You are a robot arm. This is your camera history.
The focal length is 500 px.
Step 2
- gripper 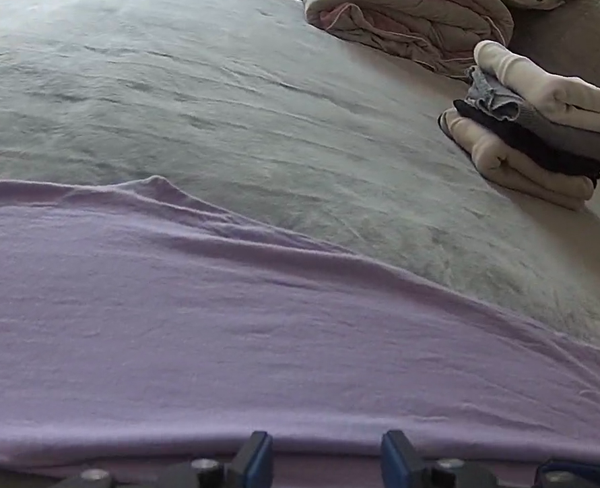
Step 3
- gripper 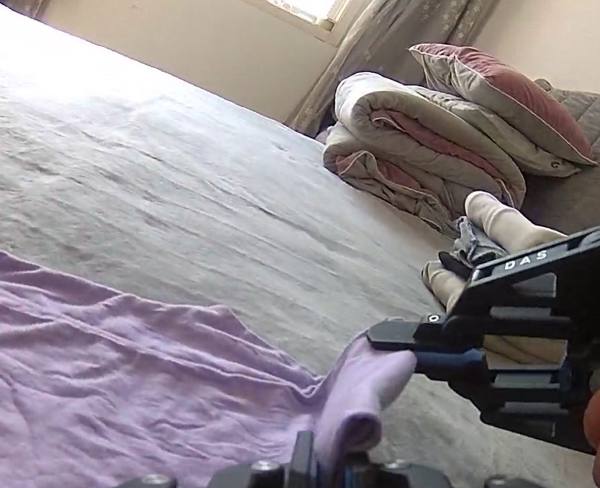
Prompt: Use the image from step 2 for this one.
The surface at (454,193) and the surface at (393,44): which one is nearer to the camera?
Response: The surface at (454,193) is the nearer one.

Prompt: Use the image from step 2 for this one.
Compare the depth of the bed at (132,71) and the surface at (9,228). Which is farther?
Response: The bed at (132,71) lies farther out.

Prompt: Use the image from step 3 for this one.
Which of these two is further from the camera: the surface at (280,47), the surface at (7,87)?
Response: The surface at (280,47) is more distant.

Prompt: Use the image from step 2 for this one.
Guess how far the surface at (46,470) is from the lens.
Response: 13.6cm from the camera.

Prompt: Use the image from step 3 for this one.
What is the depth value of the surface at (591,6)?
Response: Somewhere near 166.2cm.

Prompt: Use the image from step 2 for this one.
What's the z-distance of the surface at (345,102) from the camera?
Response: Around 62.1cm.

